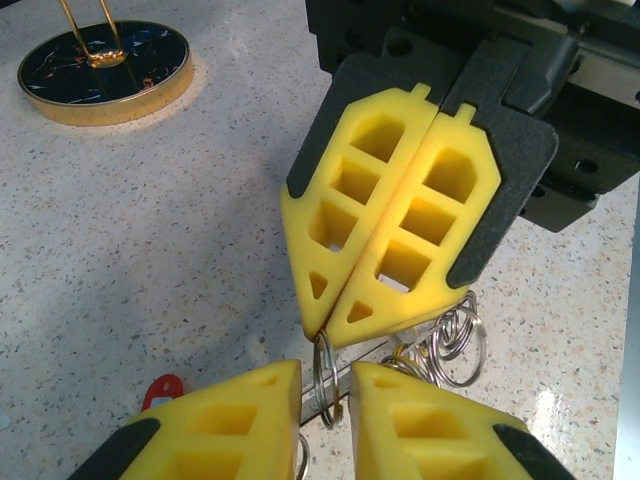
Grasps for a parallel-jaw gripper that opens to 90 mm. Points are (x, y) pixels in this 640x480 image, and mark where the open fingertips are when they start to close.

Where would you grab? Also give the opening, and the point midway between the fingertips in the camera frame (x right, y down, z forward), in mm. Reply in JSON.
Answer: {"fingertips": [[155, 362], [174, 419]], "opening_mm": 34, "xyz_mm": [-84, 81, 208]}

